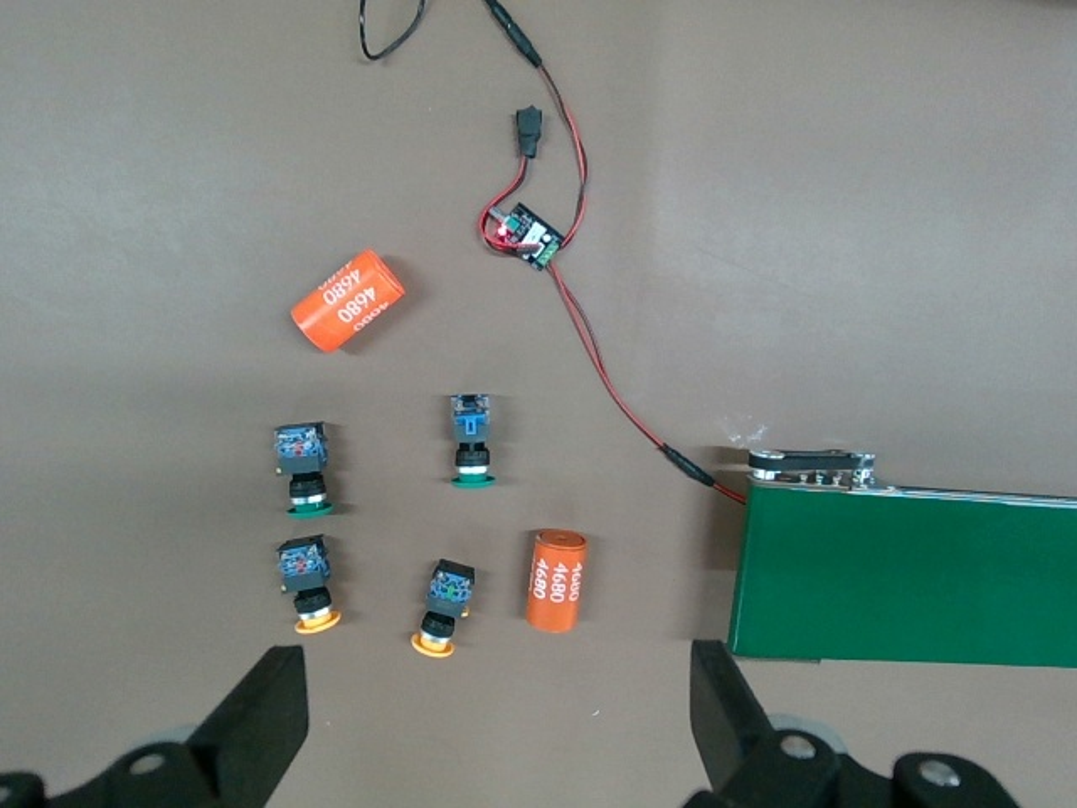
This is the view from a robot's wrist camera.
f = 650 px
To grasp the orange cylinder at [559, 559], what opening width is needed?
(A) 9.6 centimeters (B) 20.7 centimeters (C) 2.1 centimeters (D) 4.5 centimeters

D

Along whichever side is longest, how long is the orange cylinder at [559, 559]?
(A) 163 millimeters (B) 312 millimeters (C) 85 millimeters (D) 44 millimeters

C

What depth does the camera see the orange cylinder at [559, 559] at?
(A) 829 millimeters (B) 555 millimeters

B

